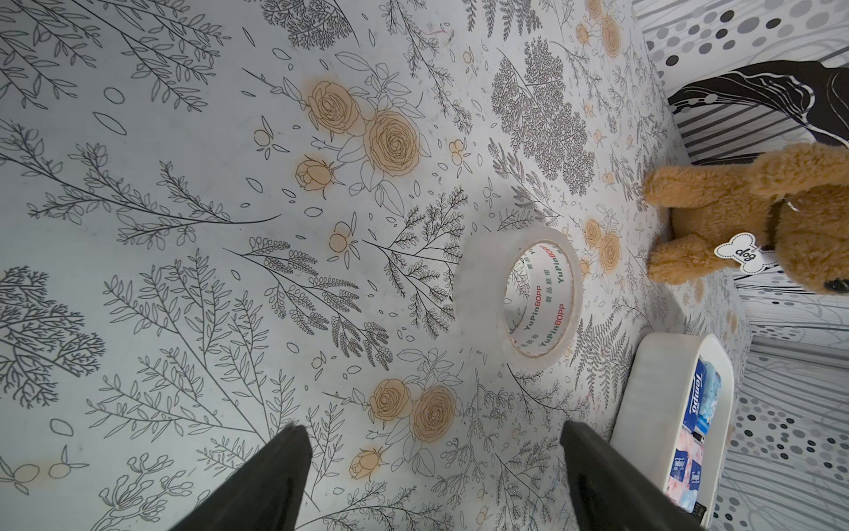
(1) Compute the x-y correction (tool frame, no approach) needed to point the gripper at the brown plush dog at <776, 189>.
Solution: right: 0.32 meters, then up: 0.02 meters
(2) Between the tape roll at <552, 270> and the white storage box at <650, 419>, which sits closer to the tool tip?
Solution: the tape roll
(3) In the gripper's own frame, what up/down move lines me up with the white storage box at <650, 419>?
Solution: down: 0.20 meters
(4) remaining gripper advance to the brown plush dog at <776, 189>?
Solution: 0.21 meters
